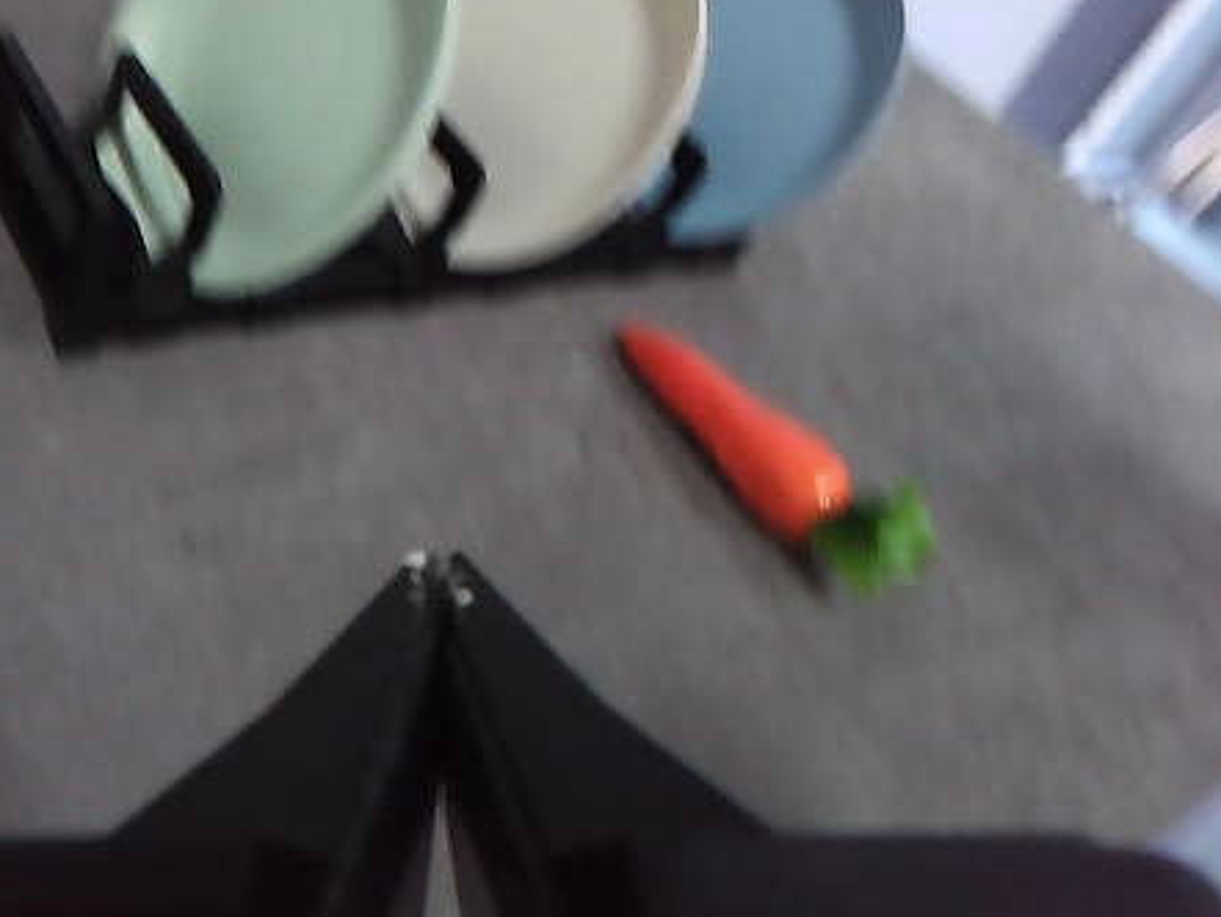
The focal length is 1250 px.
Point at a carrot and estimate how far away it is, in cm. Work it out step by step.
Location: (783, 468)
Edges: (644, 385), (925, 561)
Span in the image = √((925 − 644)² + (561 − 385)²) = 332 px
Actual span ≈ 14.9 cm
Depth = focal length × actual span ÷ span in the image = 1250 × 14.9 ÷ 332 = 56.1 cm
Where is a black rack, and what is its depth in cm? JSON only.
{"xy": [100, 280], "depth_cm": 48.5}
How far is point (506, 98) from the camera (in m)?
0.604
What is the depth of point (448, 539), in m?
0.492
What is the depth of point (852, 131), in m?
0.633
